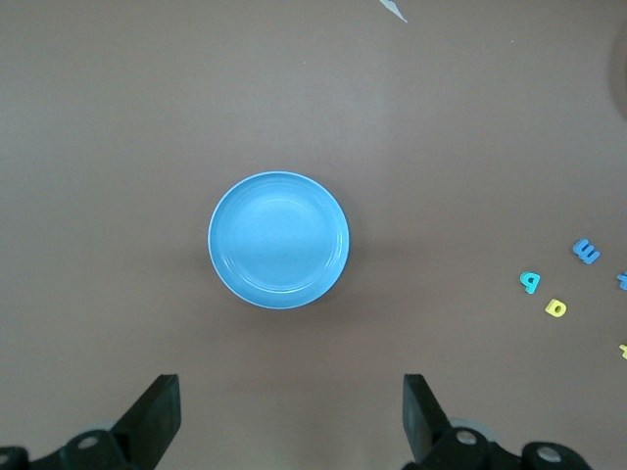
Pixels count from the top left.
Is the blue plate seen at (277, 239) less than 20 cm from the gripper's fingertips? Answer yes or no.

No

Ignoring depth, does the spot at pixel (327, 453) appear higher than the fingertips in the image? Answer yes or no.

No

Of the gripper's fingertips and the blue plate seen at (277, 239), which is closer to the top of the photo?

The blue plate seen at (277, 239)

